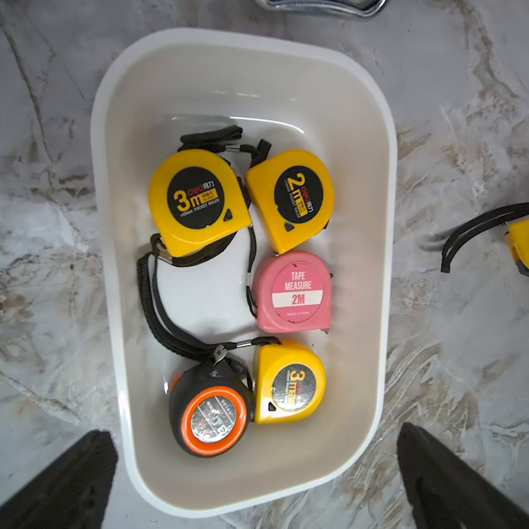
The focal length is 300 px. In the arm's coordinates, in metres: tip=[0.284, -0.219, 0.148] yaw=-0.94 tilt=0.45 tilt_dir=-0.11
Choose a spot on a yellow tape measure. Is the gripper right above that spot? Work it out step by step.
Yellow tape measure: pixel (525, 240)
Spot straight below the gripper: (200, 321)
Gap right in the image ~ 0.269 m
Gap up in the image ~ 0.055 m
Image right, in the arm's axes = (cos(yaw), sin(yaw)) = (cos(-0.94), sin(-0.94)) = (0.590, -0.808)
Image up, in the arm's axes = (-sin(yaw), cos(yaw)) = (0.808, 0.590)
Move = gap right * image right + gap up * image up = 0.269 * (0.590, -0.808) + 0.055 * (0.808, 0.590) = (0.203, -0.185) m
New position = tip + move = (0.284, -0.219) + (0.203, -0.185) = (0.487, -0.404) m
Length of the move = sqrt(0.203**2 + (-0.185)**2) = 0.275 m
Lined up (within 0.02 m)? 0.275 >= 0.02, so no
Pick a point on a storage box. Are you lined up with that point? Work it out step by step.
Storage box: pixel (385, 183)
Spot straight below the gripper: (200, 321)
Gap right in the image ~ 0.108 m
Gap up in the image ~ 0.090 m
Image right, in the arm's axes = (cos(yaw), sin(yaw)) = (cos(-0.94), sin(-0.94)) = (0.590, -0.808)
Image up, in the arm's axes = (-sin(yaw), cos(yaw)) = (0.808, 0.590)
Move = gap right * image right + gap up * image up = 0.108 * (0.590, -0.808) + 0.090 * (0.808, 0.590) = (0.136, -0.034) m
New position = tip + move = (0.284, -0.219) + (0.136, -0.034) = (0.420, -0.253) m
Length of the move = sqrt(0.136**2 + (-0.034)**2) = 0.140 m
Lined up (within 0.02 m)? 0.140 >= 0.02, so no
